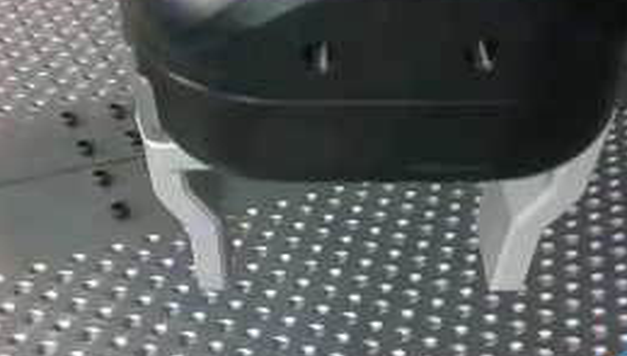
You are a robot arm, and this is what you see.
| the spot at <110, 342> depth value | 33.7 cm |
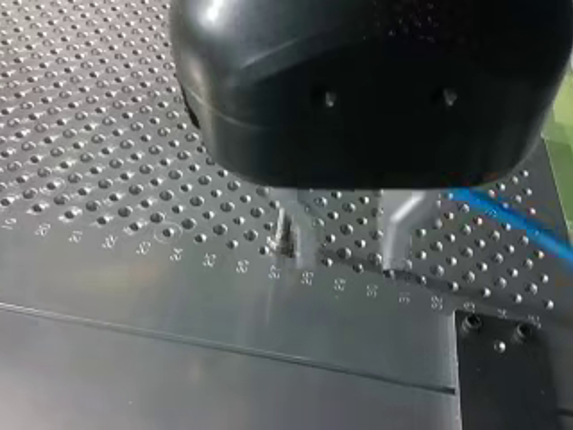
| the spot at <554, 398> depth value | 28.7 cm |
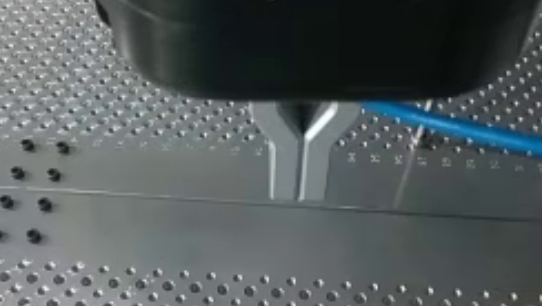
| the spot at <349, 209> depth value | 54.5 cm |
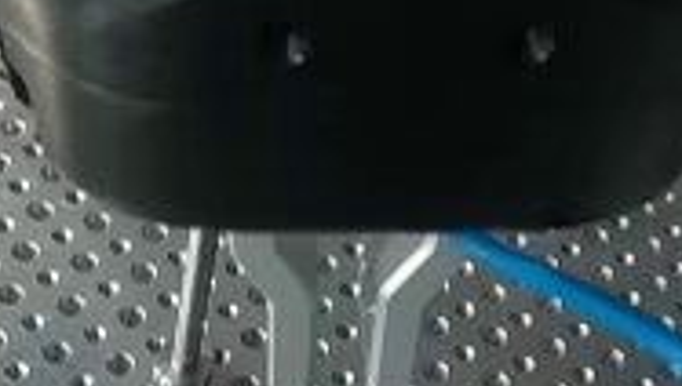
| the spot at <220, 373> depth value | 34.1 cm |
